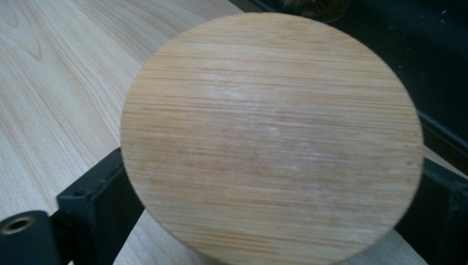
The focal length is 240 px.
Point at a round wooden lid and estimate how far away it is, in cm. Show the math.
Pixel: (272, 144)
Opposite edges: (121, 139), (421, 139)
Size in pixels = 421 − 121 = 300 px
True size ≈ 5.9 cm
Distance from the camera = focal length × true size / size in pixels = 240 × 5.9 / 300 = 4.7 cm
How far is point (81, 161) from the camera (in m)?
0.140
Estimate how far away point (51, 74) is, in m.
0.171
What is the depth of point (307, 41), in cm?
6.5
